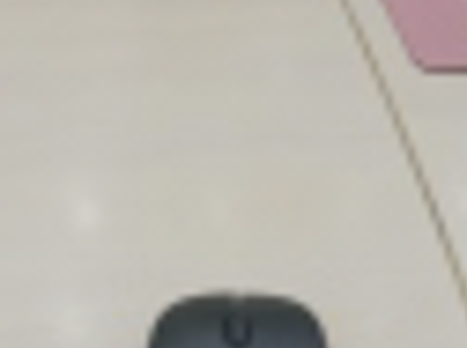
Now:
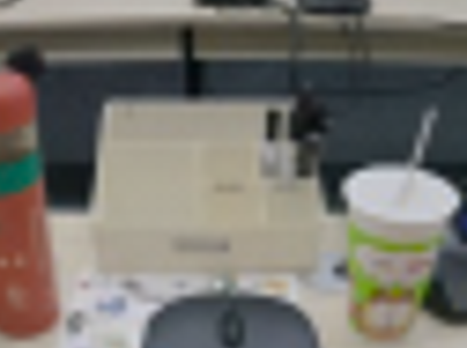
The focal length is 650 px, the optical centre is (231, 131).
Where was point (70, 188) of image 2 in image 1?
out of view
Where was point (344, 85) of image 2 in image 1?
out of view
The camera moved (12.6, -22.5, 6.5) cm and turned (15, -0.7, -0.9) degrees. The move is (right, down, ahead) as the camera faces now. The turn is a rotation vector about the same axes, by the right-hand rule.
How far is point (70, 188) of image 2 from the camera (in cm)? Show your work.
Same point in image 1: out of view, so can't triangulate
Estimated depth ≈ 189.0 cm
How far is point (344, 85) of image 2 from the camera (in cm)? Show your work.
Same point in image 1: out of view, so can't triangulate
Estimated depth ≈ 197.5 cm
